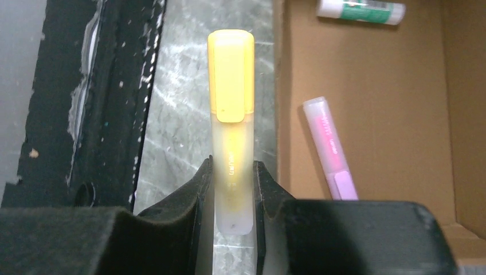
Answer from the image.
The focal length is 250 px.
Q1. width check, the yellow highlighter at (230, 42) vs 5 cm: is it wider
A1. no

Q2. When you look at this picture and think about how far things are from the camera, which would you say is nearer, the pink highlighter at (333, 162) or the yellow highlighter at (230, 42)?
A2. Closer: the yellow highlighter

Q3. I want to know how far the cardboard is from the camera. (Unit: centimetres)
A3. I'd say 25.3 cm.

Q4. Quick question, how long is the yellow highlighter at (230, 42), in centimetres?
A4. around 11.6 cm

